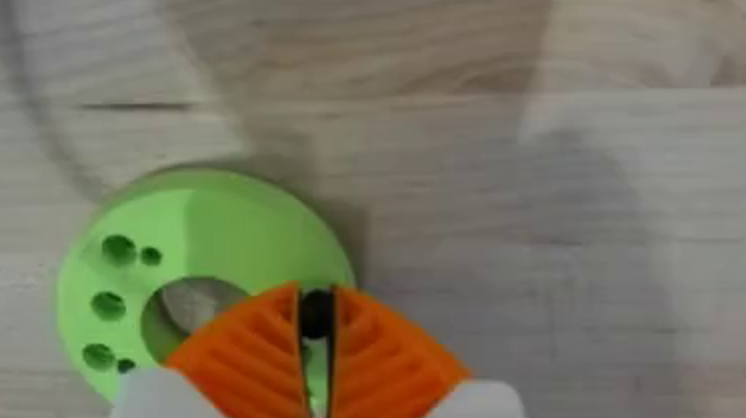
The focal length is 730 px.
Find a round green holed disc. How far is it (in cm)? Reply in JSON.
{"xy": [199, 221], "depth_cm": 21.1}
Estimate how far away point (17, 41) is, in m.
0.195
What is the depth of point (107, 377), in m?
0.217
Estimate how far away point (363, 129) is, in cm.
20.2
